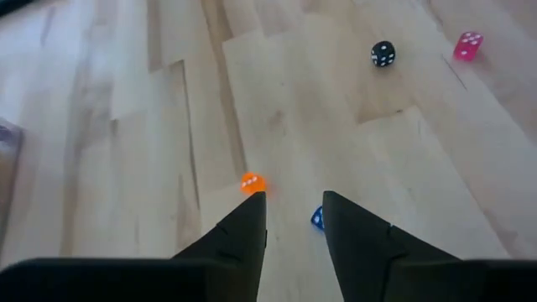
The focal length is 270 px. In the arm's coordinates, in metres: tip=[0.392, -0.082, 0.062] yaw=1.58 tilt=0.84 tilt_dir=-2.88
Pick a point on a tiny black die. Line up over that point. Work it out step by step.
Tiny black die: pixel (382, 53)
Going straight down, the gripper lands at: (318, 233)
Offset right in the image ≈ 0.060 m
Offset up in the image ≈ 0.128 m
Image right, in the arm's axes = (cos(yaw), sin(yaw)) = (cos(1.58), sin(1.58)) = (-0.009, 1.000)
Image up, in the arm's axes = (-sin(yaw), cos(yaw)) = (-1.000, -0.009)
Move = offset right × image right + offset up × image up = 0.060 × (-0.009, 1.000) + 0.128 × (-1.000, -0.009) = (-0.129, 0.059) m
Goal = tip + move = (0.392, -0.082) + (-0.129, 0.059) = (0.263, -0.023) m
Distance to move = √((-0.129)² + 0.059²) = 0.142 m
Lined up already (within 0.02 m)? 0.142 ≥ 0.02, so no
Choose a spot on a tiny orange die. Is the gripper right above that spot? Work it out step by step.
Tiny orange die: pixel (251, 182)
Going straight down, the gripper lands at: (318, 233)
Offset right in the image ≈ -0.042 m
Offset up in the image ≈ 0.034 m
Image right, in the arm's axes = (cos(yaw), sin(yaw)) = (cos(1.58), sin(1.58)) = (-0.009, 1.000)
Image up, in the arm's axes = (-sin(yaw), cos(yaw)) = (-1.000, -0.009)
Move = offset right × image right + offset up × image up = -0.042 × (-0.009, 1.000) + 0.034 × (-1.000, -0.009) = (-0.034, -0.042) m
Goal = tip + move = (0.392, -0.082) + (-0.034, -0.042) = (0.358, -0.124) m
Distance to move = √((-0.034)² + (-0.042)²) = 0.054 m
Lined up (within 0.02 m)? 0.054 ≥ 0.02, so no
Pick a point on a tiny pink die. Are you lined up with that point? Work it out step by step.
Tiny pink die: pixel (467, 44)
Going straight down, the gripper lands at: (318, 233)
Offset right in the image ≈ 0.116 m
Offset up in the image ≈ 0.123 m
Image right, in the arm's axes = (cos(yaw), sin(yaw)) = (cos(1.58), sin(1.58)) = (-0.009, 1.000)
Image up, in the arm's axes = (-sin(yaw), cos(yaw)) = (-1.000, -0.009)
Move = offset right × image right + offset up × image up = 0.116 × (-0.009, 1.000) + 0.123 × (-1.000, -0.009) = (-0.124, 0.115) m
Goal = tip + move = (0.392, -0.082) + (-0.124, 0.115) = (0.268, 0.033) m
Distance to move = √((-0.124)² + 0.115²) = 0.169 m
Lined up (within 0.02 m)? 0.169 ≥ 0.02, so no
